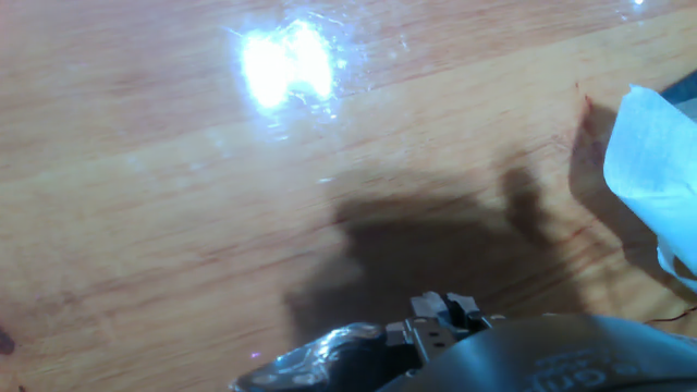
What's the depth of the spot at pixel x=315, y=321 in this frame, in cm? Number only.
35.8
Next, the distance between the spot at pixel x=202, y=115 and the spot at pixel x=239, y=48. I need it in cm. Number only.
5.1
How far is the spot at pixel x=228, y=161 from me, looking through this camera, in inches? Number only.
13.3
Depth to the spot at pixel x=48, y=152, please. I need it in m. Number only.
0.331
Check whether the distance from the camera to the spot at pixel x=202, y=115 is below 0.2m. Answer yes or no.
No
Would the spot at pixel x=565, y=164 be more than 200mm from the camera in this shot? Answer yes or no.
Yes
